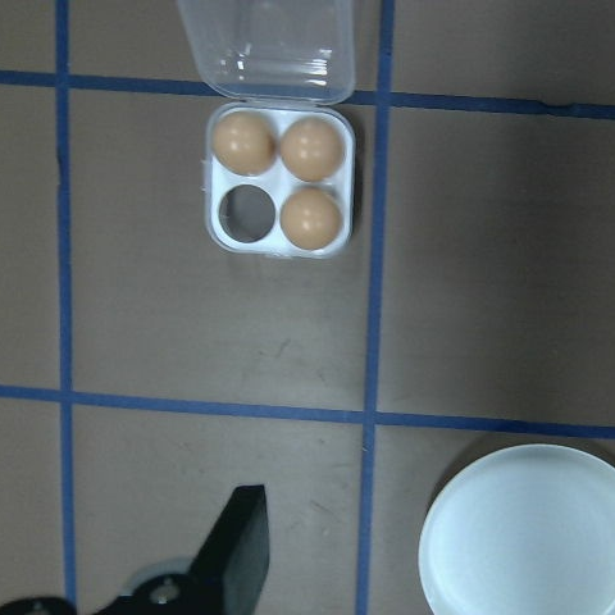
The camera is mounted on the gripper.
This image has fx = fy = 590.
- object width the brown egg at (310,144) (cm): 4.0
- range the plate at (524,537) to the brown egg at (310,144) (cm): 33.3
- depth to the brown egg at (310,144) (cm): 38.3
